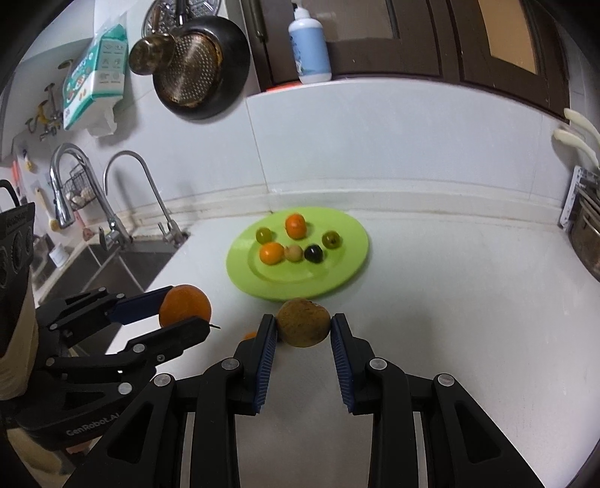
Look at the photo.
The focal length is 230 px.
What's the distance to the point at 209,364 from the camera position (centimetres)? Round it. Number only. 23
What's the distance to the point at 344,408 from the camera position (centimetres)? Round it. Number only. 18
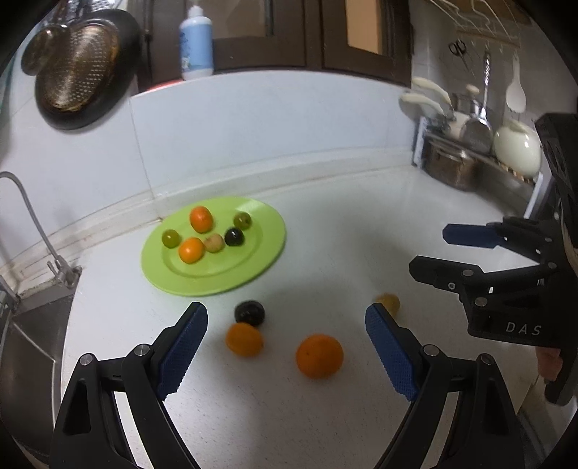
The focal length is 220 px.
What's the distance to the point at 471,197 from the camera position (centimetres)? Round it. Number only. 45
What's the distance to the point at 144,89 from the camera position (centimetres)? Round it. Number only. 28
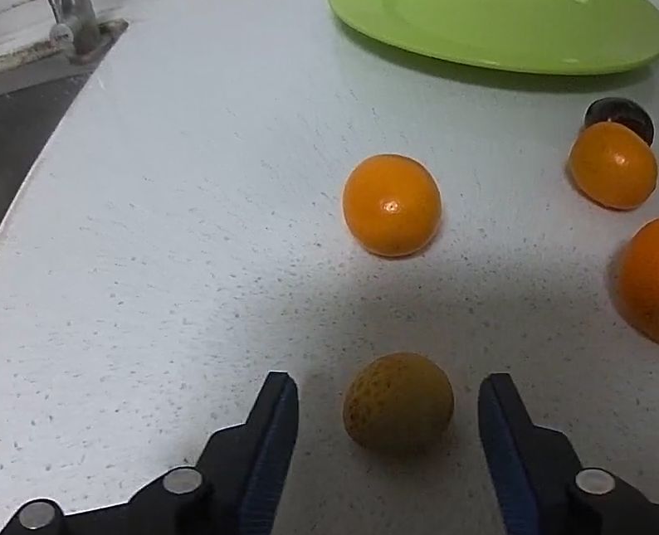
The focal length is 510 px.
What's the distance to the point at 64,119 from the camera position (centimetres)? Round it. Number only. 26
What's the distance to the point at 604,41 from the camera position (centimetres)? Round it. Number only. 25
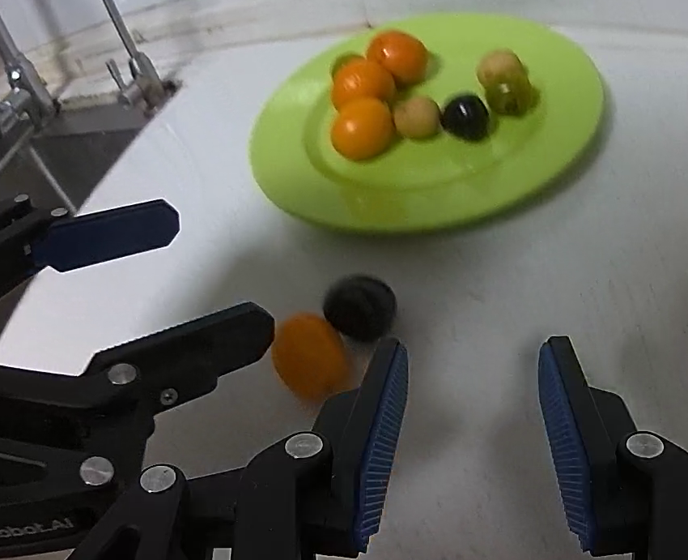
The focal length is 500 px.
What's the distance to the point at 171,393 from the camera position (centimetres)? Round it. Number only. 12
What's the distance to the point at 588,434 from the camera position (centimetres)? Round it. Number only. 8
